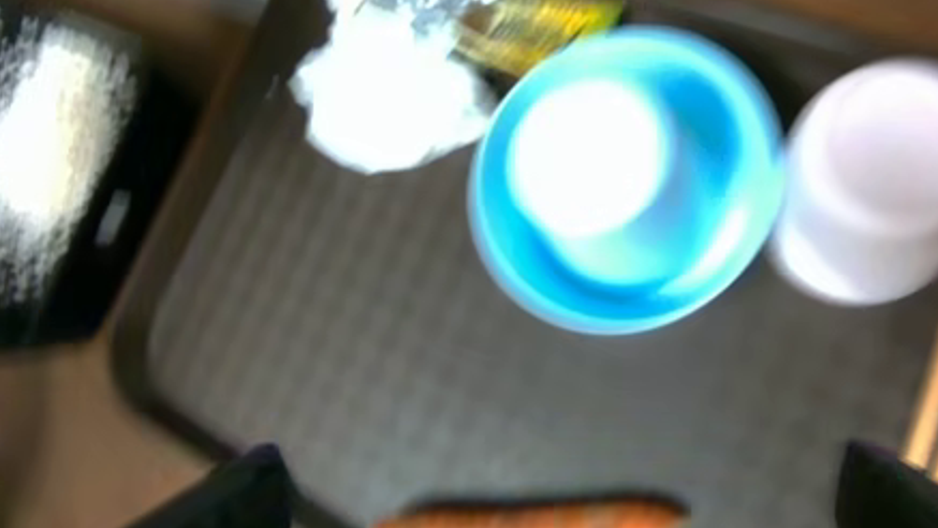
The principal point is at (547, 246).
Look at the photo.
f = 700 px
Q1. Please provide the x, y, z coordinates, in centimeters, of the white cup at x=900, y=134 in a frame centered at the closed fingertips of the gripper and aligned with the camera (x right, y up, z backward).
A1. (10.7, 6.9, -11.5)

